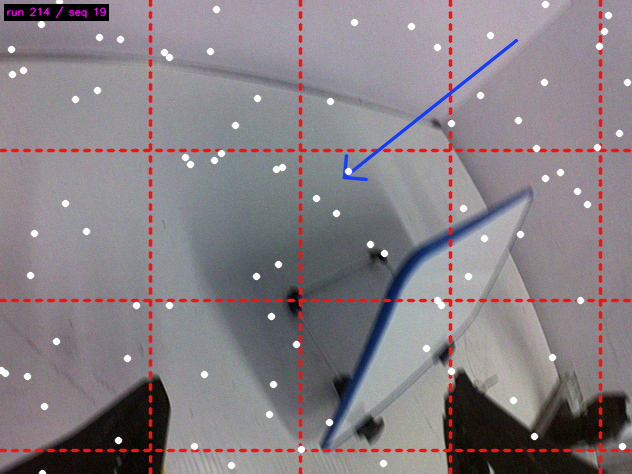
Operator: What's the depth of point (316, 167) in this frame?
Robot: It's 46.6 cm away.
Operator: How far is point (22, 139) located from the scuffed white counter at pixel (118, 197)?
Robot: It's about 13.7 cm.
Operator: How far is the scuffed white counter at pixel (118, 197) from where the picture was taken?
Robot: The scuffed white counter at pixel (118, 197) sits about 29.1 cm away.
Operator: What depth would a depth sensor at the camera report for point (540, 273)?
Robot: Close to 65.7 cm.
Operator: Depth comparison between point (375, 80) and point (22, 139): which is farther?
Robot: Point (375, 80) is more distant.
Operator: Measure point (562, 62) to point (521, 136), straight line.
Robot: roughly 21.9 cm
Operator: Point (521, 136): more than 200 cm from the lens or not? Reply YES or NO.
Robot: NO
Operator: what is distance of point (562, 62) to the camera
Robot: Close to 56.4 cm.
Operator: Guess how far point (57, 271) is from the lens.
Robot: I'd say 22.9 cm.
